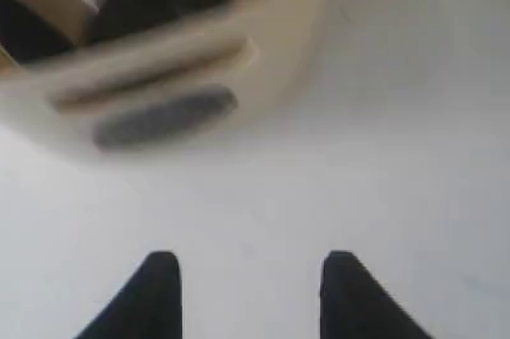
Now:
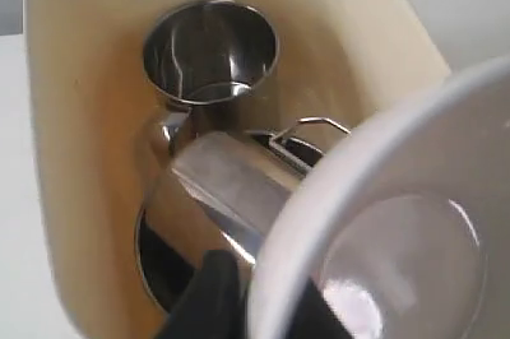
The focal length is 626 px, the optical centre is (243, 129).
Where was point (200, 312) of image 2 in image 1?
on the gripper
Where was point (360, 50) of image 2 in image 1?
out of view
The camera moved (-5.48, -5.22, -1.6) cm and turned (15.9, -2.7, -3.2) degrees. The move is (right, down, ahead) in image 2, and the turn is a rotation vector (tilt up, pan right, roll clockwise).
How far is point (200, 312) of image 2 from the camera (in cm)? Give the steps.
Same point in image 1: it moves with the camera, so can't triangulate
Depth by eye ≈ 9.1 cm
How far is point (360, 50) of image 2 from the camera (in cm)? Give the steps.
Same point in image 1: out of view, so can't triangulate
Depth by eye ≈ 36.0 cm
